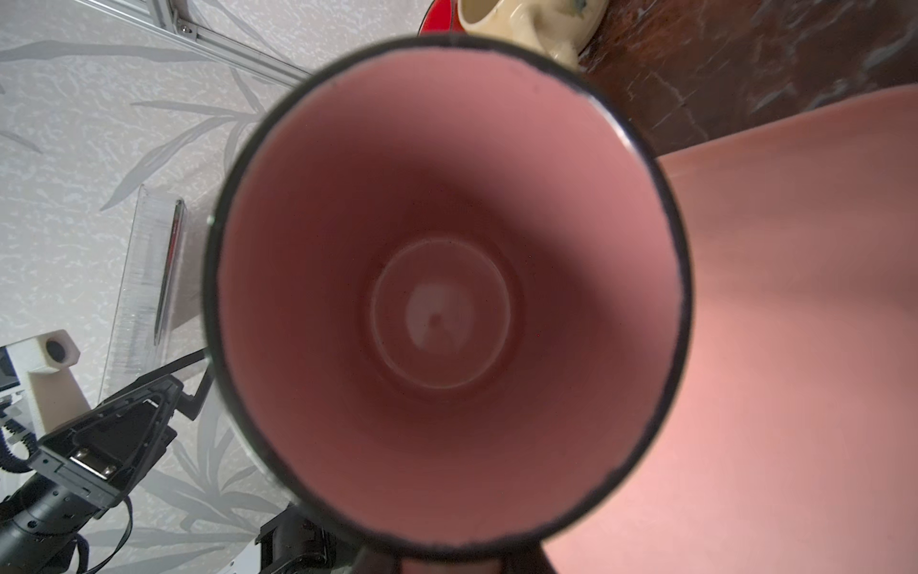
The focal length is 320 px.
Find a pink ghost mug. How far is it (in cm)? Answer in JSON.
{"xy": [470, 449], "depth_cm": 9.0}
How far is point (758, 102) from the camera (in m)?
0.163
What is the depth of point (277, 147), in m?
0.061
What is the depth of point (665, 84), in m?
0.203
